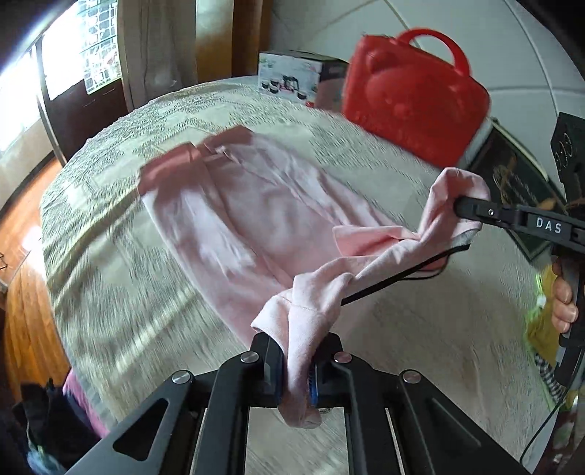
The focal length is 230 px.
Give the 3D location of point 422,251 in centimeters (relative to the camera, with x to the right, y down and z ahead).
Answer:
(9.0, -0.2, 14.1)

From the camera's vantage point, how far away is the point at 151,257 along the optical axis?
0.825 ft

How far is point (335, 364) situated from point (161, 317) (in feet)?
0.718

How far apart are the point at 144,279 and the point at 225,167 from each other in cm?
21.6

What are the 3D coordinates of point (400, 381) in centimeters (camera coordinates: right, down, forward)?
(3.6, 4.4, 6.2)

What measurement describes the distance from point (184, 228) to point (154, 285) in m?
0.085

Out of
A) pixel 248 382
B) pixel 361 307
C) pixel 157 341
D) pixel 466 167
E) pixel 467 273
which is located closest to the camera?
pixel 248 382

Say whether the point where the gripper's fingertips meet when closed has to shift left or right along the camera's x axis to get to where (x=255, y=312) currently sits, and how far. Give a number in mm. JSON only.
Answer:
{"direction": "left", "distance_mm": 41}

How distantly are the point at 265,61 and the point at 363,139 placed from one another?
363 millimetres

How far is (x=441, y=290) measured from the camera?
0.272 metres

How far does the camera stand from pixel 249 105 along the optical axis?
49.7 cm

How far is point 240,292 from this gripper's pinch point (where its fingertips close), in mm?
123

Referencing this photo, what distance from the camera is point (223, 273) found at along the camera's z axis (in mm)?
243

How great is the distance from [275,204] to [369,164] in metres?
0.219

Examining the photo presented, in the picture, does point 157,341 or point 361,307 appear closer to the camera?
point 157,341

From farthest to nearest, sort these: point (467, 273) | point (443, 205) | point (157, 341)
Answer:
point (467, 273), point (157, 341), point (443, 205)

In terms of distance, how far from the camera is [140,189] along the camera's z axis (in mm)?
295

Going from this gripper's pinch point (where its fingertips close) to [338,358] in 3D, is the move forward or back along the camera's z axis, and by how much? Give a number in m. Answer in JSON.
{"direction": "back", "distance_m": 0.054}

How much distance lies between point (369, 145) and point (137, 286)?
502 millimetres

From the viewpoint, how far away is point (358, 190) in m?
0.350

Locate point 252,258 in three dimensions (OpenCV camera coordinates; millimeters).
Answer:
(-46, 5, 245)

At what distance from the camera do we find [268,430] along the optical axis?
0.553ft

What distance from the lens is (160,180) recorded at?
29.9cm

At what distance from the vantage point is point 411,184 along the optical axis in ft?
1.261

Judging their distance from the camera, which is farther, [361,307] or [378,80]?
[378,80]

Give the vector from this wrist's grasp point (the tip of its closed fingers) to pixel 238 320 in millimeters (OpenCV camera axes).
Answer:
(-58, 34, 94)
